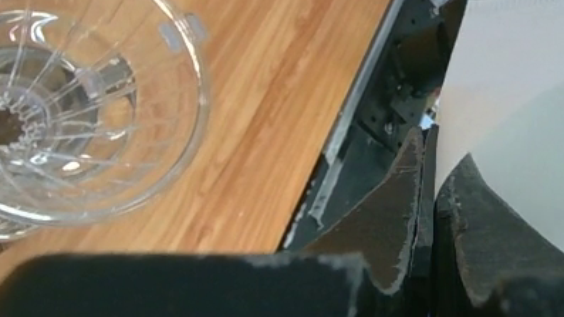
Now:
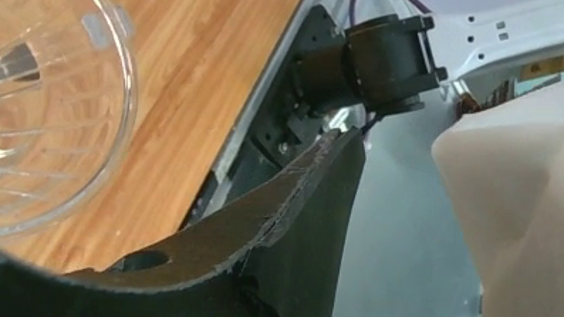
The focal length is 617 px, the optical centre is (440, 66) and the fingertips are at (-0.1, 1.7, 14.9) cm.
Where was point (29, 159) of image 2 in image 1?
[126, 152]
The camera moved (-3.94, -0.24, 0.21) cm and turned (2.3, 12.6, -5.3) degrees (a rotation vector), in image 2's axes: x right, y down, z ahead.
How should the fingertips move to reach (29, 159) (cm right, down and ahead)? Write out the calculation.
Same point in image 1: (126, 152)
Lens distortion: small
Corrected for the turn = (126, 152) rotated by (-2.3, -12.6, 5.3) degrees = (-82, 152)
Shift in x = -82 − 29 = -111 px
Pixels from centre = -82 − 440 = -522 px
Depth = (focal length × move right − pixels from centre × move ahead) / shift = (617 × (-3.94) − (-522) × 0.21) / (-111) = (-2430.98 − (-109.62)) / (-111) = -2321.36 / (-111) = 20.9 cm
Right of the camera ≈ -14.1 cm
Down from the camera ≈ 3.2 cm
From the fingertips = (right, down, depth) − fingertips = (-14.1, 3.2, 20.9) − (-0.1, 1.7, 14.9) = (-14.0, 1.5, 6.0) cm
Between the fingers? no
